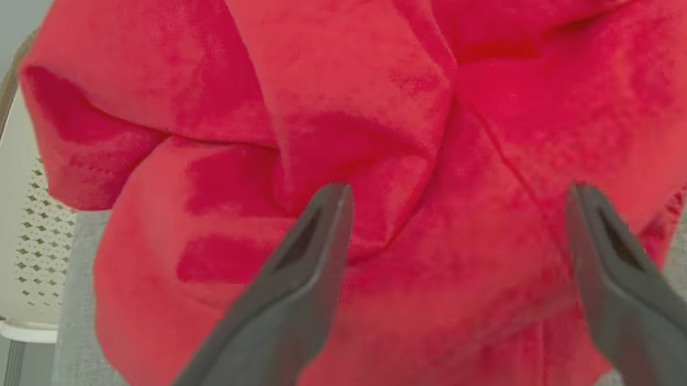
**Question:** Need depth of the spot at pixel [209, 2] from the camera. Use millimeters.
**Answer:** 138

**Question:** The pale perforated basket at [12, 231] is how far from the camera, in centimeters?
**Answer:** 52.4

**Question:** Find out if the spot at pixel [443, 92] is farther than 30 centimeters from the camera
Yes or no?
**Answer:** no

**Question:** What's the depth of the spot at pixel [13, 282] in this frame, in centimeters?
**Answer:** 51.5

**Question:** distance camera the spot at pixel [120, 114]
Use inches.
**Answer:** 6.1

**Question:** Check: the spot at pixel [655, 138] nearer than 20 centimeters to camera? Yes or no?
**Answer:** yes

